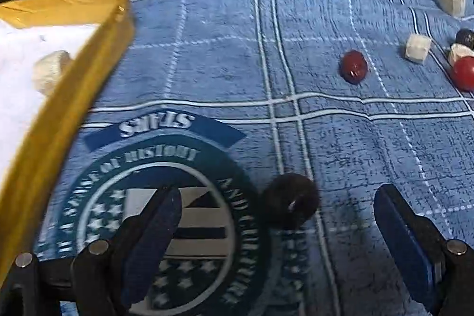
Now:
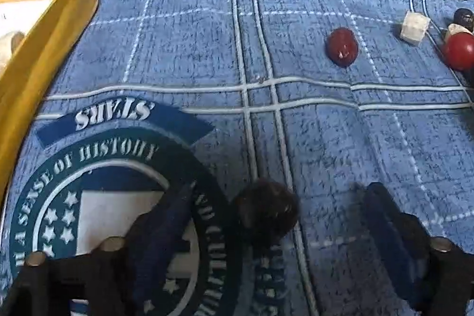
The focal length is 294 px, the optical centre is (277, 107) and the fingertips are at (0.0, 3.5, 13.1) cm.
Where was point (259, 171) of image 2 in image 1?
[285, 170]
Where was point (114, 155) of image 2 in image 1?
[159, 158]
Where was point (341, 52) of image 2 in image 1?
[353, 71]
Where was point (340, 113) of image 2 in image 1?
[353, 121]
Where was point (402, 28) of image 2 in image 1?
[406, 49]
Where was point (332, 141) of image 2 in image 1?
[346, 145]
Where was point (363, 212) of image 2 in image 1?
[374, 203]
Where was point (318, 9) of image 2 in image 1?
[332, 35]
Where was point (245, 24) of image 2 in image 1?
[269, 49]
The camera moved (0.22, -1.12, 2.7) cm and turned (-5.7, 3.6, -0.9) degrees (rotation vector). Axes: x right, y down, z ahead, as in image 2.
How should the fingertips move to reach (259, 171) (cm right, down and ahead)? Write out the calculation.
Same point in image 1: (285, 170)
Lens distortion: small
Without the rotation = (285, 170) rotated by (5.7, -3.6, 0.9) degrees = (266, 140)
Shift in y = 140 - 171 = -31 px
Pixels from centre = 140 - 107 = 33 px
Depth = (focal length * move down - pixels from centre * move ahead) / shift = (294 * (-1.12) - 33 * 2.7) / (-31) = (-329.28 - 89.1) / (-31) = -418.38 / (-31) = 13.5 cm
Right of the camera = (x - centre x) * depth / focal length = (259 - 277) * 13.5 / 294 = -0.8 cm
Down from the camera = (y - centre y) * depth / focal length = (171 - 107) * 13.5 / 294 = 2.9 cm
Offset = (right, down, depth) - fingertips = (-0.8, 2.9, 13.5) - (0.0, 3.5, 13.1) = (-0.8, -0.6, 0.4) cm
Between the fingers? maybe
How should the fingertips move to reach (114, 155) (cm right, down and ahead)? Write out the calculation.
Same point in image 1: (159, 158)
Lens distortion: too large to triangulate
Estimated depth ≈ 12.5 cm
Right of the camera ≈ -7.9 cm
Down from the camera ≈ 2.3 cm
Offset = (right, down, depth) - fingertips = (-7.9, 2.3, 12.5) - (0.0, 3.5, 13.1) = (-7.9, -1.2, -0.6) cm
Between the fingers? no
